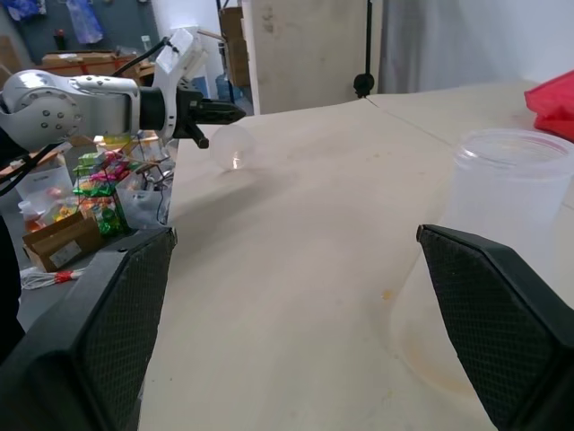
- the spot at (143, 347) camera distance: 0.075 m
- the spot at (30, 135) depth value: 0.315 m
- range to the spot at (501, 306): 0.067 m
- the spot at (469, 347) depth (from camera): 0.077 m
- depth offset the spot at (148, 128) relative to the spot at (369, 364): 0.184 m
- lens-to-spot at (285, 390) distance: 0.207 m
